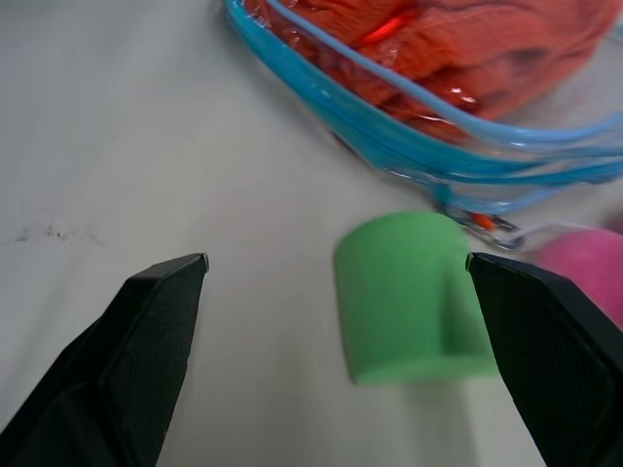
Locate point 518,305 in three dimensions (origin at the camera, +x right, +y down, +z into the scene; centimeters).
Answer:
(4.4, 1.5, 7.8)

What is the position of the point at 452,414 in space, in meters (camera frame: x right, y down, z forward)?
(0.047, 0.058, 0.122)

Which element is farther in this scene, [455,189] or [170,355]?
[455,189]

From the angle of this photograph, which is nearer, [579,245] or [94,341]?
[94,341]

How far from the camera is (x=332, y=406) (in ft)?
0.42

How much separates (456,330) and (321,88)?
0.355 feet

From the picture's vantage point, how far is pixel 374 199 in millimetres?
173

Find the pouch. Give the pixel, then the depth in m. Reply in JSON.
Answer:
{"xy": [389, 147], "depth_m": 0.155}

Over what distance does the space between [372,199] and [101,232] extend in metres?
0.12

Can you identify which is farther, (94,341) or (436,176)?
(436,176)

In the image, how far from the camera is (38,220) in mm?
156

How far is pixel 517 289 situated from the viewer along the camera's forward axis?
7.9 cm

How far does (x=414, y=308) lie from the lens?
11.0cm

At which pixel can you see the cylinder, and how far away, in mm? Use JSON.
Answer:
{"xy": [410, 297], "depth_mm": 112}

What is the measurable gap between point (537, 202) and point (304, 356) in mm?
121

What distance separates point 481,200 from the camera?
0.16 meters

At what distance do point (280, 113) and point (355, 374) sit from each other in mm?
136

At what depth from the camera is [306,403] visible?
12.8cm

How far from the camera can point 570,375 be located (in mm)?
64
